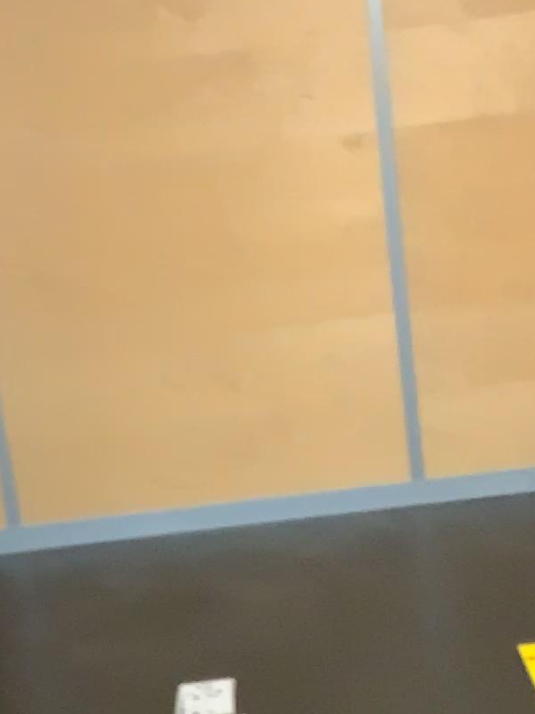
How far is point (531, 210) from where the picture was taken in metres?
3.88

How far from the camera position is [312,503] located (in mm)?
4048

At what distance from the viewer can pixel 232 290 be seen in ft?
12.9

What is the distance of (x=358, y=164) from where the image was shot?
3.84 metres

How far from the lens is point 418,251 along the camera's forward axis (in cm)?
390

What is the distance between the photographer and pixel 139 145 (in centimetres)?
382

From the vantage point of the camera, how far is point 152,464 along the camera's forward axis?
4.05 metres

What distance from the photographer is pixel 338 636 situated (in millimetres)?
3292
